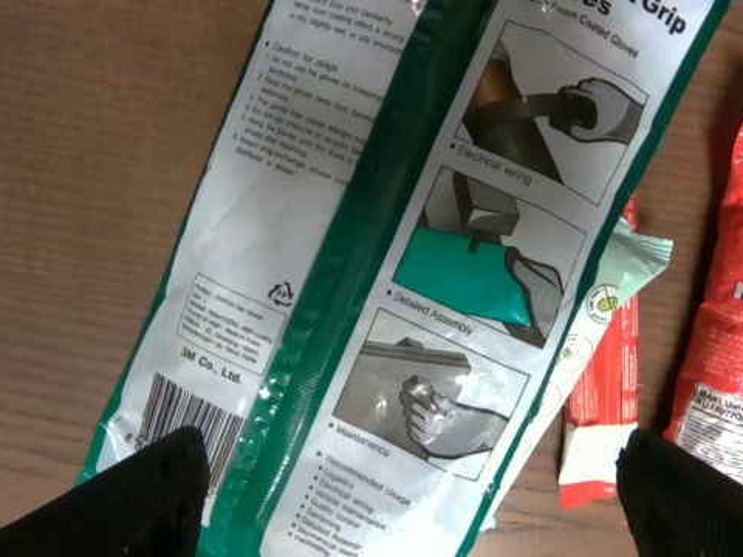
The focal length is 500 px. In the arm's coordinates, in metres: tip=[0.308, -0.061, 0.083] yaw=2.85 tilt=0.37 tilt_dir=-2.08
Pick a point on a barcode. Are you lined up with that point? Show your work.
Barcode: pixel (177, 409)
Where the gripper would land: (390, 375)
Offset right in the picture ≈ -0.068 m
Offset up in the picture ≈ -0.015 m
Picture right, in the arm's axes = (cos(yaw), sin(yaw)) = (cos(2.85), sin(2.85)) = (-0.958, 0.287)
Picture up, in the arm's axes = (-sin(yaw), cos(yaw)) = (-0.287, -0.958)
Move = offset right · picture right + offset up · picture up = -0.068 · (-0.958, 0.287) + (-0.015) · (-0.287, -0.958) = (0.069, -0.005) m
Target = tip + move = (0.308, -0.061) + (0.069, -0.005) = (0.377, -0.066) m
Distance to move = √(0.069² + (-0.005)²) = 0.069 m
Lined up (within 0.02 m)? 0.069 ≥ 0.02, so no
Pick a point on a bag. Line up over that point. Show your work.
Bag: pixel (527, 102)
Where the gripper would land: (390, 375)
Offset right in the picture ≈ 0.039 m
Offset up in the picture ≈ 0.081 m
Picture right, in the arm's axes = (cos(yaw), sin(yaw)) = (cos(2.85), sin(2.85)) = (-0.958, 0.287)
Picture up, in the arm's axes = (-sin(yaw), cos(yaw)) = (-0.287, -0.958)
Move = offset right · picture right + offset up · picture up = 0.039 · (-0.958, 0.287) + 0.081 · (-0.287, -0.958) = (-0.061, -0.066) m
Target = tip + move = (0.308, -0.061) + (-0.061, -0.066) = (0.247, -0.127) m
Distance to move = √((-0.061)² + (-0.066)²) = 0.090 m
Lined up to begin with (within 0.02 m)? 0.090 ≥ 0.02, so no
